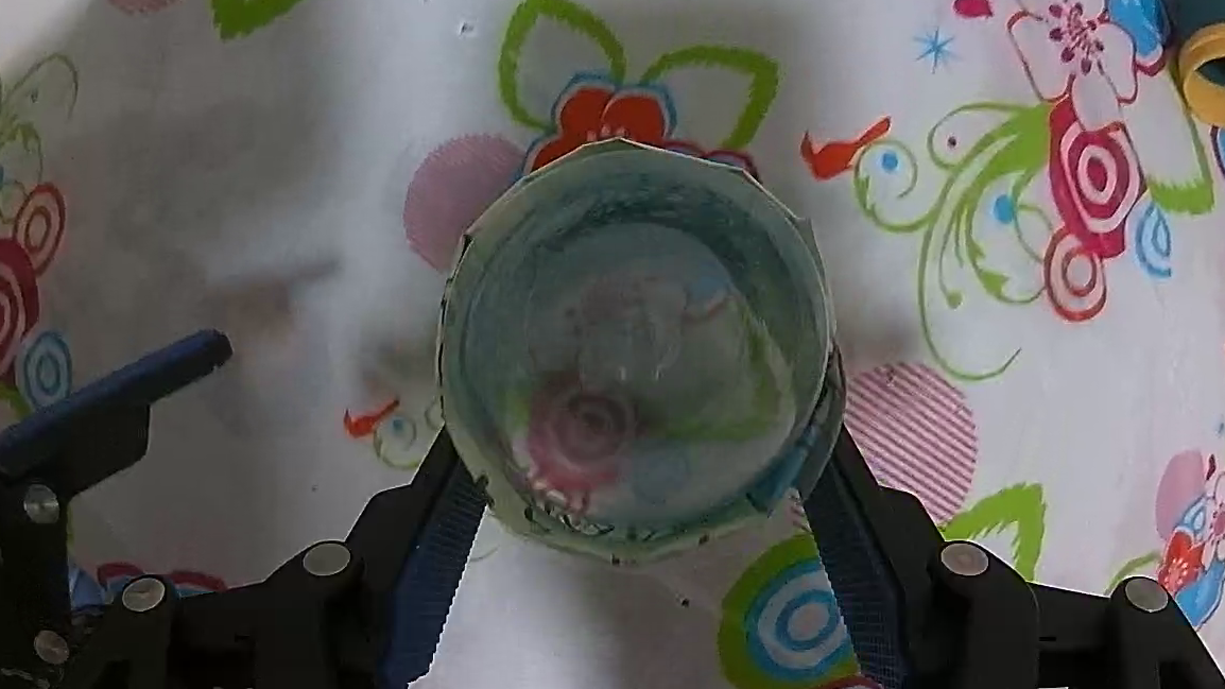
Prompt: Say the depth of the cup. Use cm. Digits only.
Response: 8.3

Prompt: 3 centimetres of clearance, enough for the cup?
Response: no

